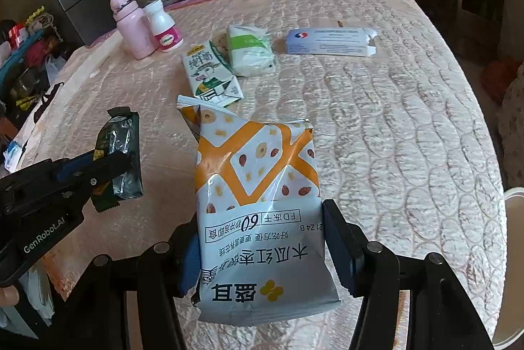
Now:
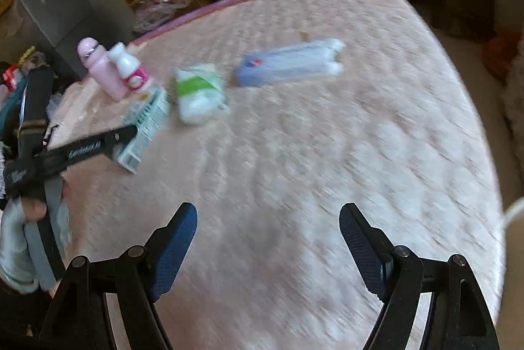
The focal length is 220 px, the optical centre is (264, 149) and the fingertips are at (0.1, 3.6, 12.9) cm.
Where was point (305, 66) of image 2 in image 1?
[348, 45]
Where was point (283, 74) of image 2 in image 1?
[328, 48]
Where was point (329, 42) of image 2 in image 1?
[367, 31]
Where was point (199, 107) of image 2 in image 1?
[252, 61]
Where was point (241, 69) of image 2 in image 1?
[289, 38]
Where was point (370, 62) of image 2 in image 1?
[397, 52]
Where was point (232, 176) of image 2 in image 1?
[285, 121]
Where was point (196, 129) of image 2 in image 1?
[244, 82]
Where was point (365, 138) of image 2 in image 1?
[399, 105]
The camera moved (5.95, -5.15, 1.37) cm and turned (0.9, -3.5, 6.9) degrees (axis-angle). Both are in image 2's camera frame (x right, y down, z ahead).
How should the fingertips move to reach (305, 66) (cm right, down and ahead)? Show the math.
Match in image 1: (348, 45)
Lens distortion: too large to triangulate
Estimated depth ≈ 22.5 cm
Right of the camera ≈ 4.4 cm
Down from the camera ≈ -8.9 cm
From the fingertips = (right, down, depth) - fingertips = (4.4, -8.9, 22.5) - (0.1, 3.6, 12.9) = (4.3, -12.5, 9.6) cm
Between the fingers? no
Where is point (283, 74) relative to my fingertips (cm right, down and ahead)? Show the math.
Match in image 1: (328, 48)
Lens distortion: too large to triangulate
Estimated depth ≈ 23.6 cm
Right of the camera ≈ 2.1 cm
Down from the camera ≈ -8.4 cm
From the fingertips = (right, down, depth) - fingertips = (2.1, -8.4, 23.6) - (0.1, 3.6, 12.9) = (2.0, -12.0, 10.7) cm
Between the fingers? no
